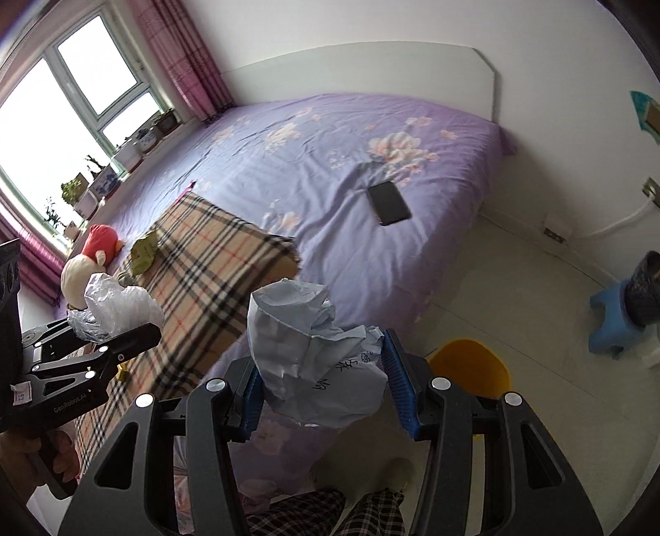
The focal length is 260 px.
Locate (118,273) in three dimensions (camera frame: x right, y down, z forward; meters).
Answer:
(-0.458, 0.010, 0.412)

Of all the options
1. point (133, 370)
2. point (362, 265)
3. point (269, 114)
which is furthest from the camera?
point (269, 114)

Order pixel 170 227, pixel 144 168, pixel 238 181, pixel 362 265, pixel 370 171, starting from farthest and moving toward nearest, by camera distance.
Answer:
pixel 144 168 → pixel 238 181 → pixel 370 171 → pixel 362 265 → pixel 170 227

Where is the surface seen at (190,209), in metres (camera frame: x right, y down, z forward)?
(-0.257, -0.109, 0.411)

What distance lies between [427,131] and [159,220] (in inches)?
31.97

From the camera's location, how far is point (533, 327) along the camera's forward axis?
0.739 m

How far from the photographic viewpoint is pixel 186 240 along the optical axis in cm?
34.8

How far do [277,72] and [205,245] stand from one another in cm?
136.9

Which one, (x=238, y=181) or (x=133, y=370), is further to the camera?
(x=238, y=181)

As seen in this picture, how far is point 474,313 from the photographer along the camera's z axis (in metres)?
0.853

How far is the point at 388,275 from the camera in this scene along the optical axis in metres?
0.487

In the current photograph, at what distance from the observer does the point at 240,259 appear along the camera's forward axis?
273mm

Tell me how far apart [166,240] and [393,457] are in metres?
0.888

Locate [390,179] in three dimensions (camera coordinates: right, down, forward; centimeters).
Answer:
(16.7, -24.4, 66.4)

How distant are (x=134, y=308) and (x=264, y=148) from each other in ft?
3.457

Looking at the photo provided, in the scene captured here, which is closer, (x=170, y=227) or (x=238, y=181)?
(x=170, y=227)

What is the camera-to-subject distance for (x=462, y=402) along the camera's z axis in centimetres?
6.2

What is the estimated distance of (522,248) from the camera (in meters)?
0.920

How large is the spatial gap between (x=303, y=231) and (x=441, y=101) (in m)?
0.750

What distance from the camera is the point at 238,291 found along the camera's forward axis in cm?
24.8

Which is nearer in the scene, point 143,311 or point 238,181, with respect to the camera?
point 143,311

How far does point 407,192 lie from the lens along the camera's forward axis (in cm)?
60.8

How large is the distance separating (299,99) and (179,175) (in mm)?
823
